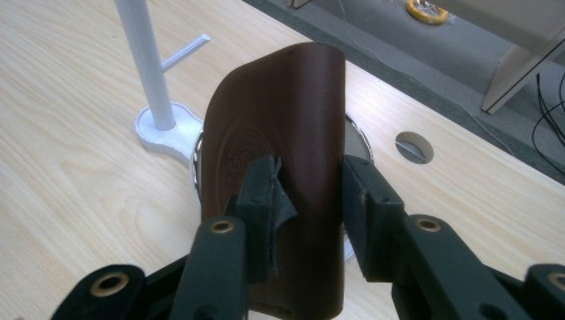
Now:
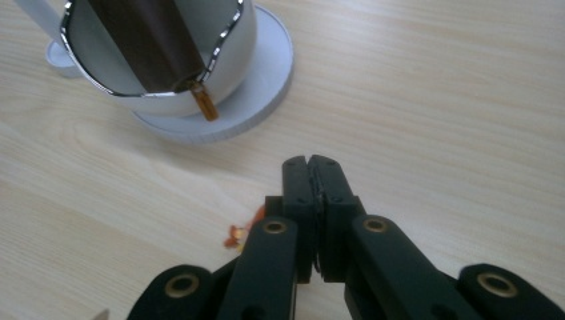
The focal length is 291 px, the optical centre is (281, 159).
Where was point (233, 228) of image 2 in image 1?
out of view
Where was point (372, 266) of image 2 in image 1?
on the gripper
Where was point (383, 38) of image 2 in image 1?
[450, 221]
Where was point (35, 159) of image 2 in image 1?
[87, 231]
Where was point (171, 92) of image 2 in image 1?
hidden
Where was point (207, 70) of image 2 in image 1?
hidden
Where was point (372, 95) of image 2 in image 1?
hidden
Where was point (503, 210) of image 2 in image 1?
out of view
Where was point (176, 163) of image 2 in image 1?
hidden
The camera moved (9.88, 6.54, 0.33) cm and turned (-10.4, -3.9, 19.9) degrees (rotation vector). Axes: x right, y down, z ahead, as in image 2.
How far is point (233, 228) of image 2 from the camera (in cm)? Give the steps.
In image 1: out of view, so can't triangulate
Depth ≈ 21.7 cm
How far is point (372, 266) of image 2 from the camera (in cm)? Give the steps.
In image 1: it moves with the camera, so can't triangulate
Depth ≈ 5.9 cm
